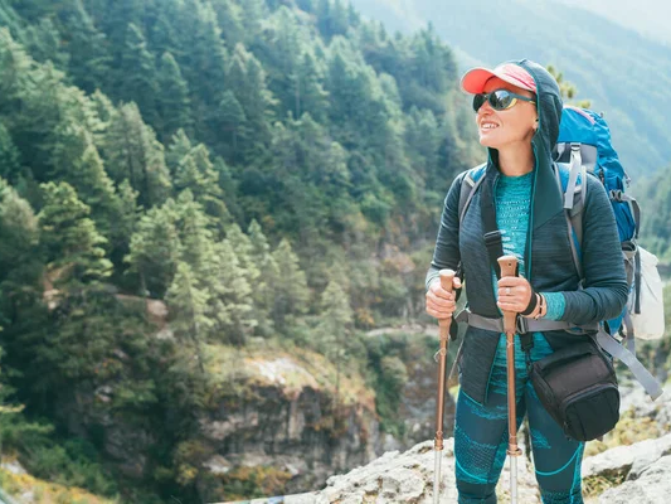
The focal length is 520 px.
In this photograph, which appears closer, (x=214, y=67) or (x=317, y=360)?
(x=317, y=360)

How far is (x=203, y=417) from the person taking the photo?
2429 cm

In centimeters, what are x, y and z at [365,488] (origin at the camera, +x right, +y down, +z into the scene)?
(24, 189, 418)

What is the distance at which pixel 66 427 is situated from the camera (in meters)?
23.0

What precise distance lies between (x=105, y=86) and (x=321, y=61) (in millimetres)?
20905

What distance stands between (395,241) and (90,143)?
25670 mm

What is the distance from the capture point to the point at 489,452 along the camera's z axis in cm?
258

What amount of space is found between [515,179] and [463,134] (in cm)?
5517

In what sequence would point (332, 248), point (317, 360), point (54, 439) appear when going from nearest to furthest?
1. point (54, 439)
2. point (317, 360)
3. point (332, 248)

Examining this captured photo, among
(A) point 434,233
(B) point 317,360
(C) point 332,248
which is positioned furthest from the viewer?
(A) point 434,233

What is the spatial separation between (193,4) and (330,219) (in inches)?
900

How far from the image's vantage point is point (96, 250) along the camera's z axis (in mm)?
22436

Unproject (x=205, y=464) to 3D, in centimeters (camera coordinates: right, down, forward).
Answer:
(-593, 970, 2381)

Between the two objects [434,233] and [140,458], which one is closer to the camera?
[140,458]

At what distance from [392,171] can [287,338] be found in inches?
898

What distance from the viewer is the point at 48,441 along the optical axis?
20.8 m

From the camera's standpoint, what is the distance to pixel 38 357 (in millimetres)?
22409

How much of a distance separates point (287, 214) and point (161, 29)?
66.7ft

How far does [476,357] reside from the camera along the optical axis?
2.56 m

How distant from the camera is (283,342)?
29.5 m

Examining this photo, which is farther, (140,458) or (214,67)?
(214,67)

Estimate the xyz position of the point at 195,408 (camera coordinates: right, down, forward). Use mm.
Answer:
(-6507, 7297, 24243)

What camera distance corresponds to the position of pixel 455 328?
9.05ft
